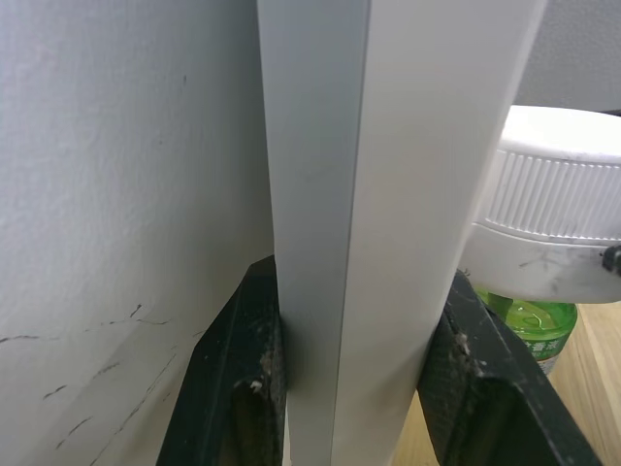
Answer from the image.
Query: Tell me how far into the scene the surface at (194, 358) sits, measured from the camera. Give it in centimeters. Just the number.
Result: 6.1
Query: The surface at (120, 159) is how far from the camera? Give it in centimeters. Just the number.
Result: 7.4
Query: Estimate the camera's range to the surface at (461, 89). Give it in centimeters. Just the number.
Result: 4.9
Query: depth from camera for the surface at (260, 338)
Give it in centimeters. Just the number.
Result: 6.2
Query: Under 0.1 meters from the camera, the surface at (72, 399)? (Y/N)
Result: Y
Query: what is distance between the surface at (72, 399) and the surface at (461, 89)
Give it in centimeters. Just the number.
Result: 9.0
